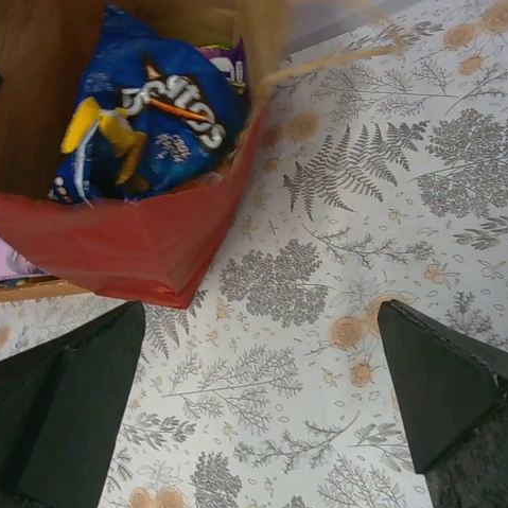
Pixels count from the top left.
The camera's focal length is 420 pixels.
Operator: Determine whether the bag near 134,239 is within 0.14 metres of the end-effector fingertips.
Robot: Nope
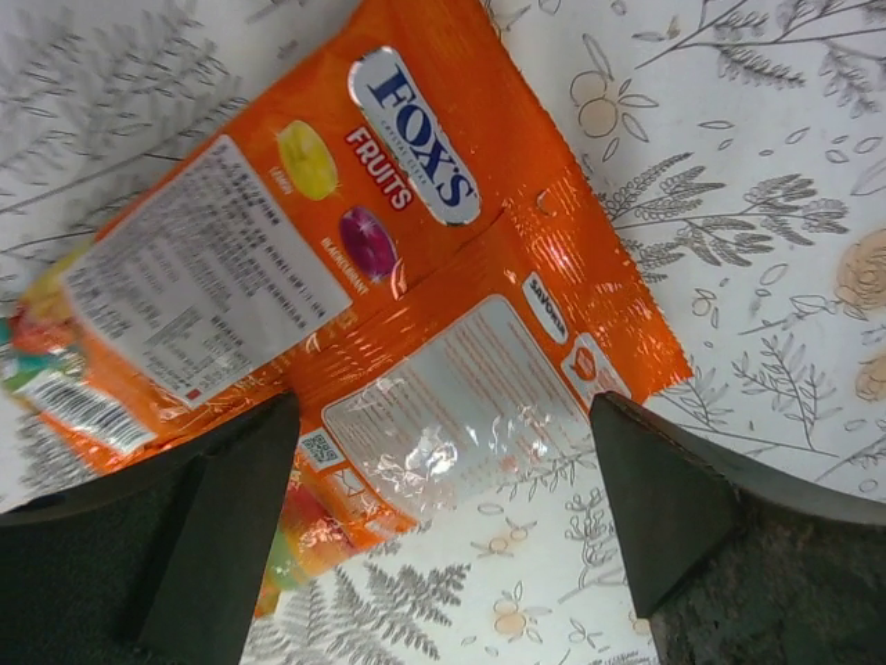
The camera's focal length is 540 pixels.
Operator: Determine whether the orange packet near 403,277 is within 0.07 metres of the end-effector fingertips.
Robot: Yep
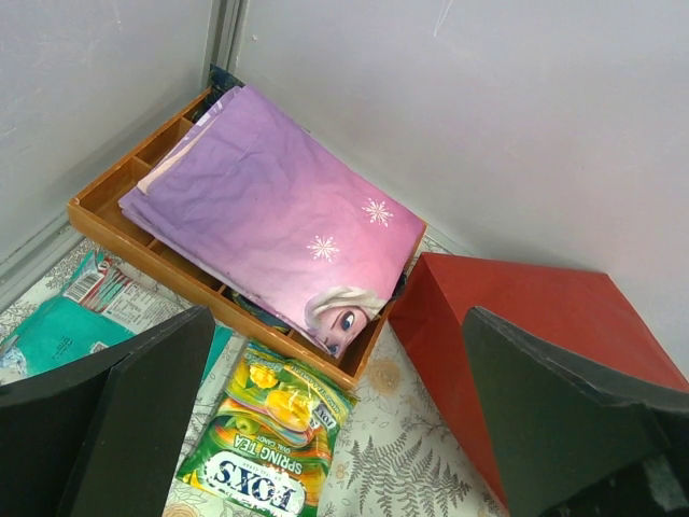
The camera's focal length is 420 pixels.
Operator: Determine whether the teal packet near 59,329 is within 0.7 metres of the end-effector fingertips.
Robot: Yep
